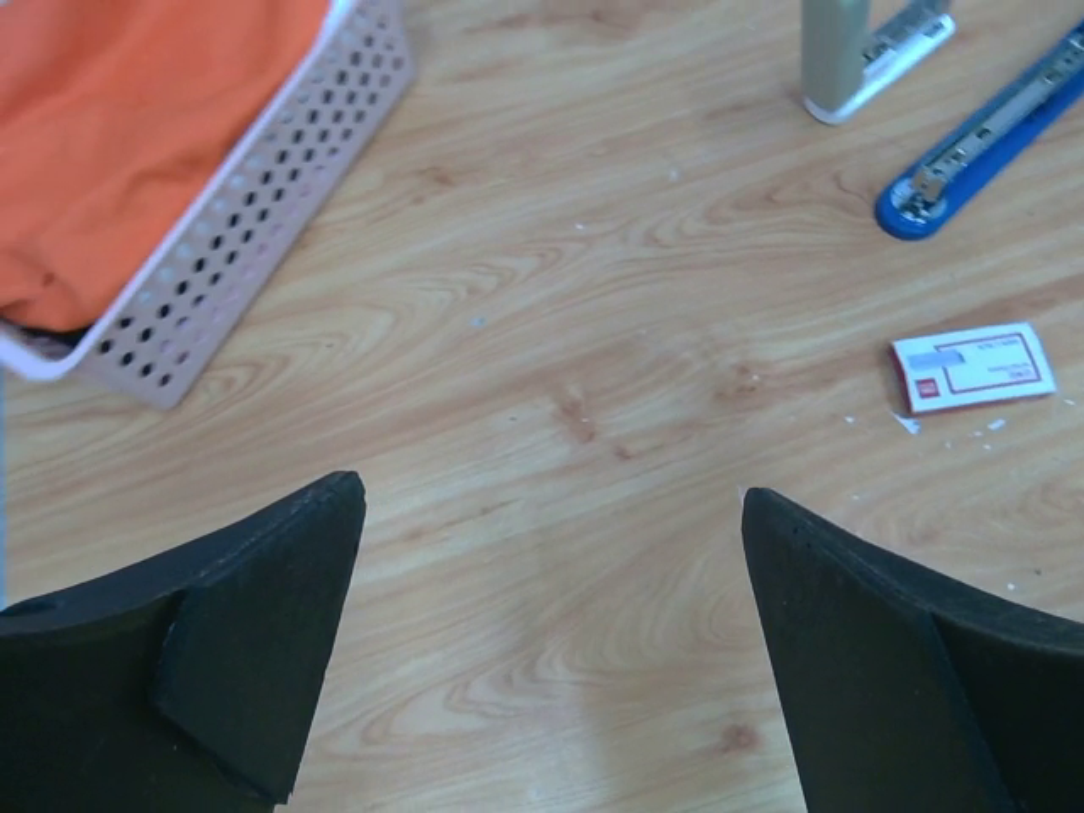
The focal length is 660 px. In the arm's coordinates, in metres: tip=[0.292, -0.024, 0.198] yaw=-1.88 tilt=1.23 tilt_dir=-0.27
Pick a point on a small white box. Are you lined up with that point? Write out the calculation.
Small white box: at (979, 365)
Where the gripper would land if lowered straight down: (598, 583)
Gap right in the picture ~ 0.189 m
Gap up in the picture ~ 0.105 m
Picture right, in the arm's axes = (cos(yaw), sin(yaw)) = (cos(-1.88), sin(-1.88)) = (-0.304, -0.953)
Picture up, in the arm's axes = (-sin(yaw), cos(yaw)) = (0.953, -0.304)
Move = gap right * picture right + gap up * picture up = 0.189 * (-0.304, -0.953) + 0.105 * (0.953, -0.304) = (0.043, -0.212) m
New position = tip + move = (0.292, -0.024) + (0.043, -0.212) = (0.335, -0.236) m
Distance to move = sqrt(0.043**2 + (-0.212)**2) = 0.216 m
Lined up (within 0.02 m)? 0.216 >= 0.02, so no
